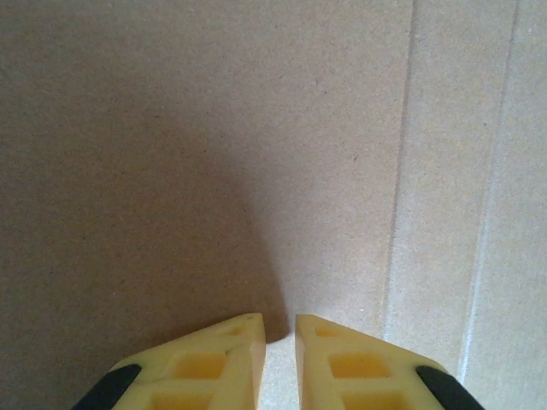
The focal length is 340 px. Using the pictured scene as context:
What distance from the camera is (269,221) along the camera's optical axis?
9.1 cm

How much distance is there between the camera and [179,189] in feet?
0.258

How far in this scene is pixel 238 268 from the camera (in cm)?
8.9

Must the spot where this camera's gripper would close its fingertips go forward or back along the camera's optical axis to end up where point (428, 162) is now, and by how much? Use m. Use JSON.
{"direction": "forward", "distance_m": 0.022}

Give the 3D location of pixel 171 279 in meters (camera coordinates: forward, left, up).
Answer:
(0.082, 0.024, -0.018)

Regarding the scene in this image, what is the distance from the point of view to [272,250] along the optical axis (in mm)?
93

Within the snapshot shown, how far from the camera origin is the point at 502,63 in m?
0.125

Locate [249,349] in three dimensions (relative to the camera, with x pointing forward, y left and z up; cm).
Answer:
(7.1, 0.5, -3.0)

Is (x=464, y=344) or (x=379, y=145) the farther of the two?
(x=464, y=344)

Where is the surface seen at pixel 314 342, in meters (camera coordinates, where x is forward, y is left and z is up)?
(0.074, -0.009, -0.030)

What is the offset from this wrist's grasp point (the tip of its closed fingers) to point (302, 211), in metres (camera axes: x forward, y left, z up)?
(0.002, -0.007, 0.033)

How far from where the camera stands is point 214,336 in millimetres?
76

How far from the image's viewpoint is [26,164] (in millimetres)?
64

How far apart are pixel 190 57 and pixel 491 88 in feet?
0.367

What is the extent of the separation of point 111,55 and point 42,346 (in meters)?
0.063

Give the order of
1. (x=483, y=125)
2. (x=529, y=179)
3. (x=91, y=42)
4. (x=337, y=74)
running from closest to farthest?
(x=91, y=42) → (x=337, y=74) → (x=483, y=125) → (x=529, y=179)

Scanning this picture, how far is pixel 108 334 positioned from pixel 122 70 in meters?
0.058

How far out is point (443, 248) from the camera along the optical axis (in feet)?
0.422

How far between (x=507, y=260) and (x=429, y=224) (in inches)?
2.41

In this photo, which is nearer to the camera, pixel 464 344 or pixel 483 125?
pixel 483 125

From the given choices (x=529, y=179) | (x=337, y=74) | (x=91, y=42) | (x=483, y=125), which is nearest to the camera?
(x=91, y=42)

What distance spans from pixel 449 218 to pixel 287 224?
0.071 metres

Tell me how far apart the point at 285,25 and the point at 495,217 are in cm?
11.9

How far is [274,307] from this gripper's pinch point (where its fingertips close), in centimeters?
0.6

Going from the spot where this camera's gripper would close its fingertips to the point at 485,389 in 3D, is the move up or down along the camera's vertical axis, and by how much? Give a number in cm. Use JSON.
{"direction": "down", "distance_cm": 5.6}

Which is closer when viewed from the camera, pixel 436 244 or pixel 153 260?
pixel 153 260

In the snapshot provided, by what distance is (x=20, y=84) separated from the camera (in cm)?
6.1
